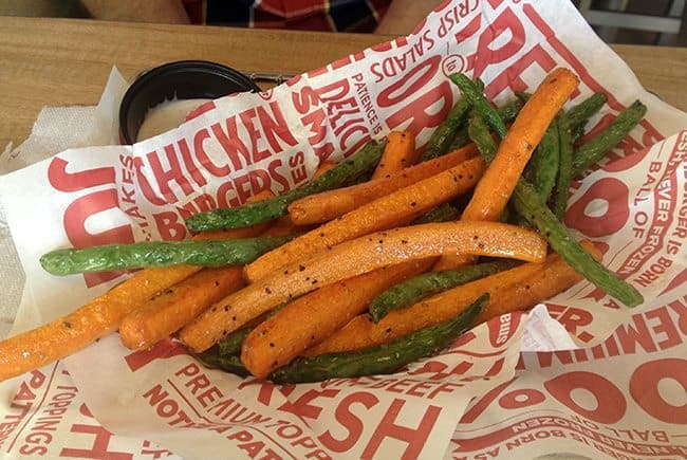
Width-wise, the green vegetable at (x=159, y=254) comes in at 0.8 cm.
The estimate for the length of the carrot stick at (x=360, y=263) is 12.2 cm.
The carrot stick at (x=360, y=263) and the green vegetable at (x=159, y=254) are 6.6 cm apart.
The camera sees the green vegetable at (x=159, y=254) at a depth of 35.0 cm.
